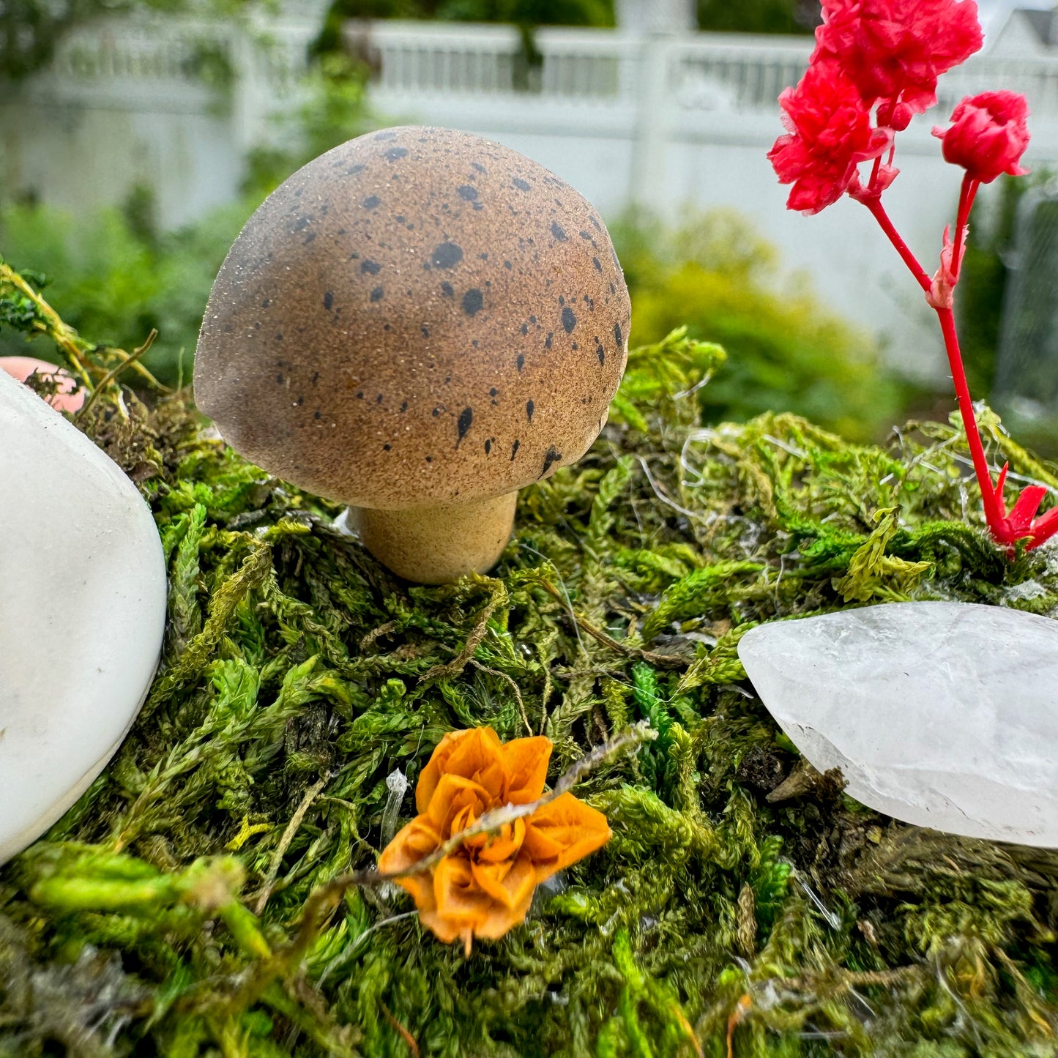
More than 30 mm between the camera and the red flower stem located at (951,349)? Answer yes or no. Yes.
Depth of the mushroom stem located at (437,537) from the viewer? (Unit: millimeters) 59
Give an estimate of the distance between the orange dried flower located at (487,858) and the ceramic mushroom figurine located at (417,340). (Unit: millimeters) 23
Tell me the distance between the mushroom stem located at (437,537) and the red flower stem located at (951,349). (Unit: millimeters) 31
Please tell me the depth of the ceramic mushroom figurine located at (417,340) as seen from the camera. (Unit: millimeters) 47
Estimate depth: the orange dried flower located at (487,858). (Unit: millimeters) 44
